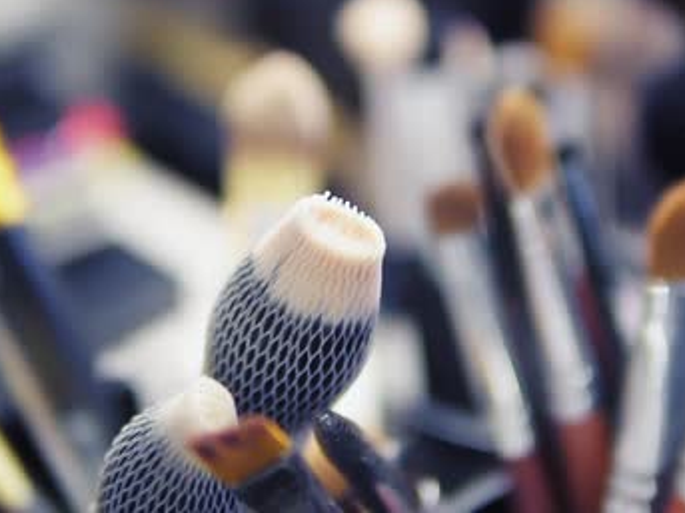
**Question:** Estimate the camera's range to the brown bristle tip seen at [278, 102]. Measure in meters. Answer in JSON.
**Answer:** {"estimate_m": 0.354}

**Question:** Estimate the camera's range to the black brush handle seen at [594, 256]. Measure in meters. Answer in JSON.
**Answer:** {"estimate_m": 0.325}

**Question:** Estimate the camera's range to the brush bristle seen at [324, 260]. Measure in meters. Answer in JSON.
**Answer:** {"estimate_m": 0.246}

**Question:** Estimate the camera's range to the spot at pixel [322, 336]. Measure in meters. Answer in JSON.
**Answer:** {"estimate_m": 0.252}

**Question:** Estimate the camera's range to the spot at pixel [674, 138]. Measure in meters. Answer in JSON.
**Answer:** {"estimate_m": 0.357}

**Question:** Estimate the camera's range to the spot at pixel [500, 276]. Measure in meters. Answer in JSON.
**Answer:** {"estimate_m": 0.318}

